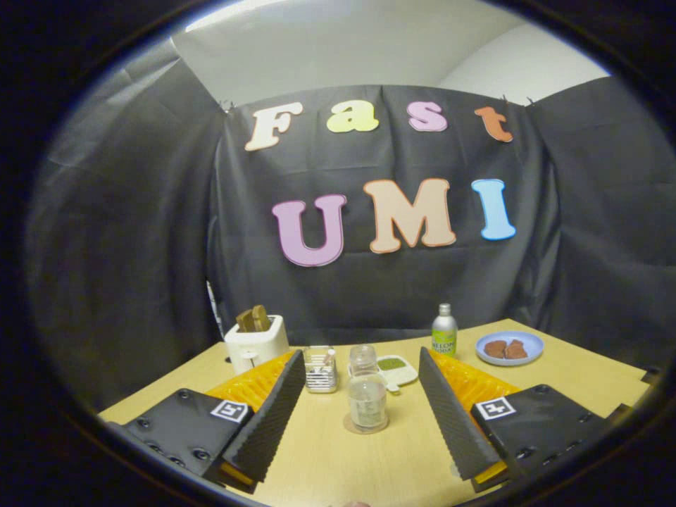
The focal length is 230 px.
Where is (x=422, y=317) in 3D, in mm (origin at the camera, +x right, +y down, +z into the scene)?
(315, 279, 794)

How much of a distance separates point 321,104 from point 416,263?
0.986 metres

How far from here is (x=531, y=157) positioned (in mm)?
731

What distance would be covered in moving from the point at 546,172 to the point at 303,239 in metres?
1.217

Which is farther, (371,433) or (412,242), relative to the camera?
(412,242)

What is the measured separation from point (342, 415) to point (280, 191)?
88.1 cm

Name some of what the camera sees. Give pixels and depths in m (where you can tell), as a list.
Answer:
- clear cup (367, 403)
- white toaster (255, 343): 0.411 m
- small holder (320, 369): 0.427 m
- bench (587, 380)
- round coaster (353, 427): 0.279 m
- blue plate (510, 348): 0.422 m

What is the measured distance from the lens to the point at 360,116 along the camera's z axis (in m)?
0.895

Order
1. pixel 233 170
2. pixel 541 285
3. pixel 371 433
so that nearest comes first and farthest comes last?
pixel 371 433 → pixel 541 285 → pixel 233 170

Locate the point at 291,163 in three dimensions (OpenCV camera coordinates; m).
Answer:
(-0.208, -0.439, 0.900)

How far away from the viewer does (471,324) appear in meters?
0.755

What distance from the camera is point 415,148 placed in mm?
846

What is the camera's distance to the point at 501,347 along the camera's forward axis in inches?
17.58

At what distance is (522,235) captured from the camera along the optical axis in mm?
733

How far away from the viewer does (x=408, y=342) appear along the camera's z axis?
647 millimetres

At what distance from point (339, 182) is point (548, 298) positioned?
3.520ft

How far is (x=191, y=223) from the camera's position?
0.761 metres

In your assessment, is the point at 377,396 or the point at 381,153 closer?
the point at 377,396
